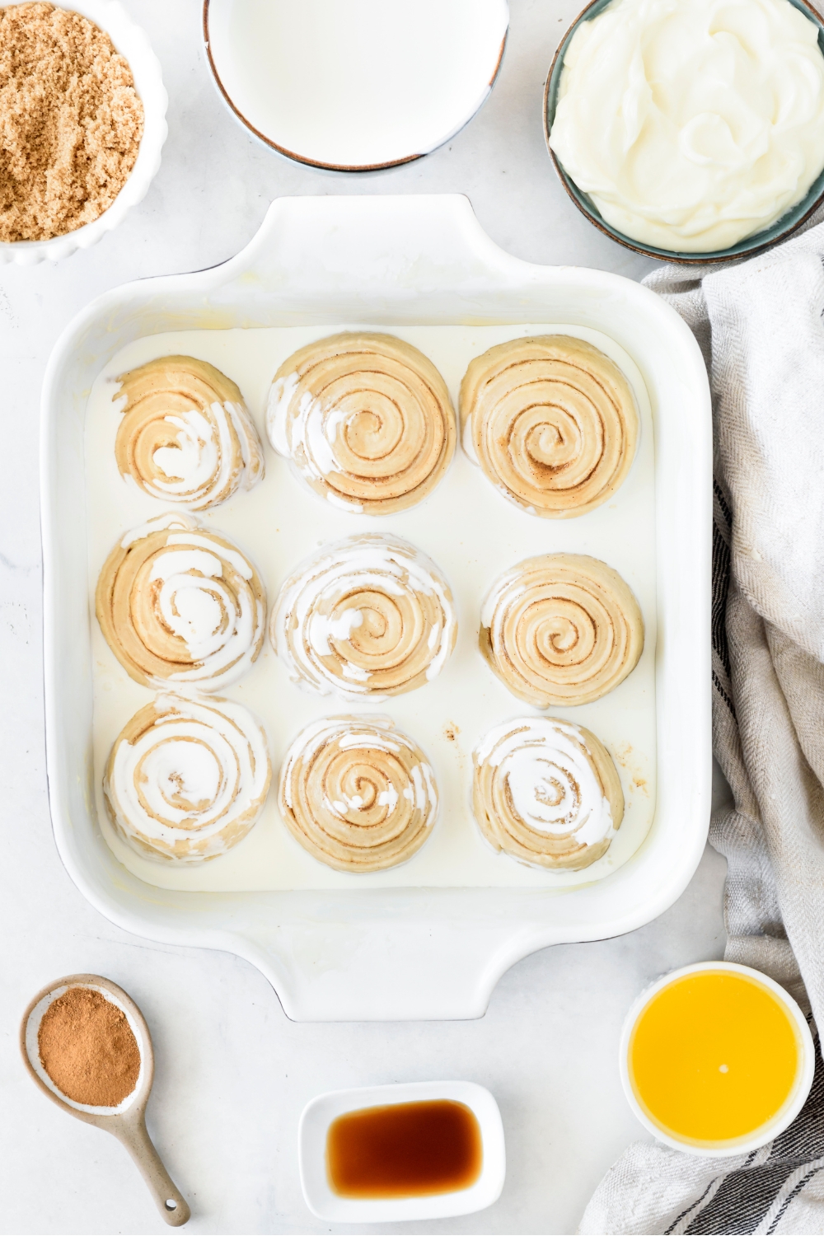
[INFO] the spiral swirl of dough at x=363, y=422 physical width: 7.2 cm
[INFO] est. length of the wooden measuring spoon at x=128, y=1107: 11.0 cm
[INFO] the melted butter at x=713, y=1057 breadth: 6.8 cm
